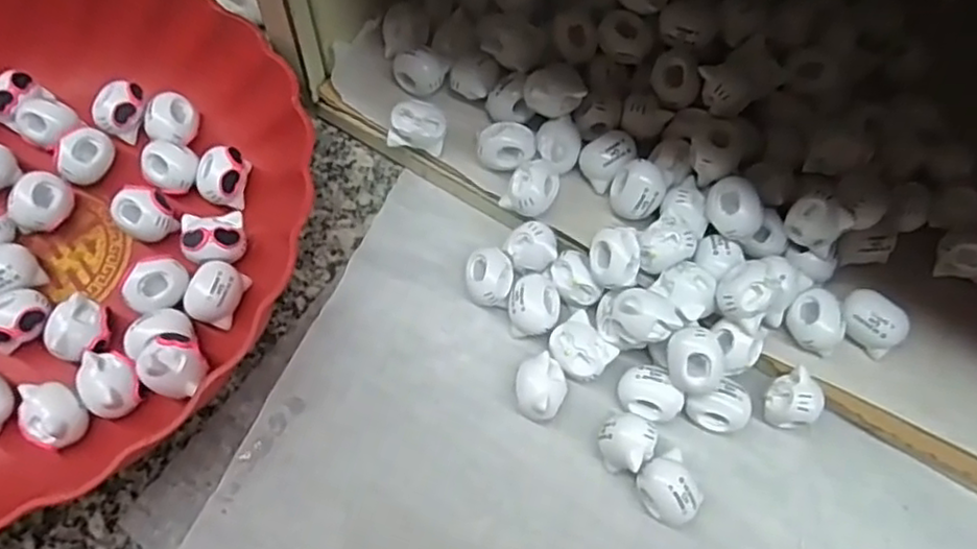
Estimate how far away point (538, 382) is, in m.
0.273
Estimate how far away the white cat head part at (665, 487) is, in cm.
26.8
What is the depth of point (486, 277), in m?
0.293
